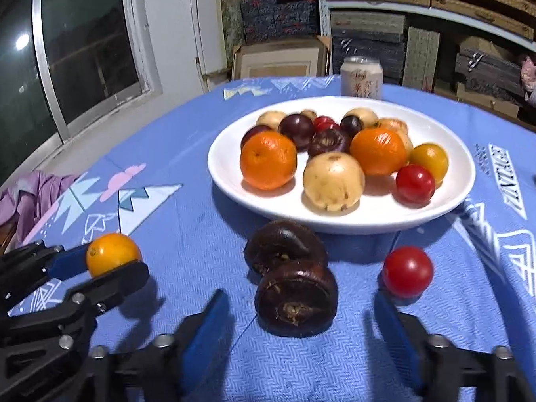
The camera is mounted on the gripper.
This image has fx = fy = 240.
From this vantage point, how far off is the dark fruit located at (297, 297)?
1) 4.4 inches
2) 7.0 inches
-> 1
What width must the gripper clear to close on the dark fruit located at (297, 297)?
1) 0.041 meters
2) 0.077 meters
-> 1
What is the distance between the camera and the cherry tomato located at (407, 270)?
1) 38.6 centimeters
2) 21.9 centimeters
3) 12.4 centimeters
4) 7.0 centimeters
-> 3
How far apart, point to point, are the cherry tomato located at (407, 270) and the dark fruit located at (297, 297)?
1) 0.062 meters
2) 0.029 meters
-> 1
